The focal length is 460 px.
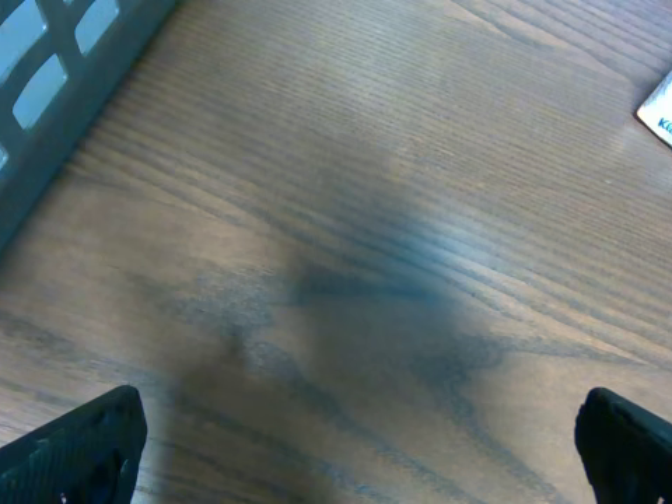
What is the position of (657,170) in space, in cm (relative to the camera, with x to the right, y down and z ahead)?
(18.7, -4.8, 25.3)

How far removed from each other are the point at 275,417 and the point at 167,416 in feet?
0.129

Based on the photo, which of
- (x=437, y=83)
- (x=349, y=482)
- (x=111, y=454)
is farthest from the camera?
(x=437, y=83)

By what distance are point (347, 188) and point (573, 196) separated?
0.123 metres

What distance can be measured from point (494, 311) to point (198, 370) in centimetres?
13.0

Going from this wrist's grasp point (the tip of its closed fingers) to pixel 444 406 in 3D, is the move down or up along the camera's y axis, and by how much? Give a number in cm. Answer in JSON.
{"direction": "down", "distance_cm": 3.0}

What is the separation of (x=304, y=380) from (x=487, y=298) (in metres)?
0.091

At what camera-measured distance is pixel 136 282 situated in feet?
0.608

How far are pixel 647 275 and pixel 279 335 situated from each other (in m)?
0.189

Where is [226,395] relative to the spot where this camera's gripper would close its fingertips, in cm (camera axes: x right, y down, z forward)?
(-4.5, 2.1, 8.0)

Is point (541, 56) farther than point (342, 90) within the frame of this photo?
Yes

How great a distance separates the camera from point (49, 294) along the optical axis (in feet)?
0.585

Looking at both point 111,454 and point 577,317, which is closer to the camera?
point 111,454

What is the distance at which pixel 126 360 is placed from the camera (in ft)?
0.572

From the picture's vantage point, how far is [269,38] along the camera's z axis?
0.794 ft

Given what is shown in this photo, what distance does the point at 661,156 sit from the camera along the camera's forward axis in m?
0.257

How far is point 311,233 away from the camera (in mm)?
205

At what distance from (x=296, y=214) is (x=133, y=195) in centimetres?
7.0

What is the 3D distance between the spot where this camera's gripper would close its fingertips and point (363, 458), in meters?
0.092

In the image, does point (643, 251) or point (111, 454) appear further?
point (643, 251)

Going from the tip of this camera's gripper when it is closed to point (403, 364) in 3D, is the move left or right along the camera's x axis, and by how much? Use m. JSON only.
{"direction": "right", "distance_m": 0.025}

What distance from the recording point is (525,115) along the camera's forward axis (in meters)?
0.252

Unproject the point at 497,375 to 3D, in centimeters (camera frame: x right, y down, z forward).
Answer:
(7.0, 5.4, 19.4)

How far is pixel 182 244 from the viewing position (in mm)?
194

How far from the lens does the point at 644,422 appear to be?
0.242ft

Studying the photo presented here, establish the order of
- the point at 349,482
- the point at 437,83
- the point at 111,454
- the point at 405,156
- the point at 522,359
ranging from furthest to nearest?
the point at 437,83 → the point at 405,156 → the point at 522,359 → the point at 349,482 → the point at 111,454

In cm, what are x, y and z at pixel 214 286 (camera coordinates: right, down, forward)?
(-5.0, 1.4, 19.0)
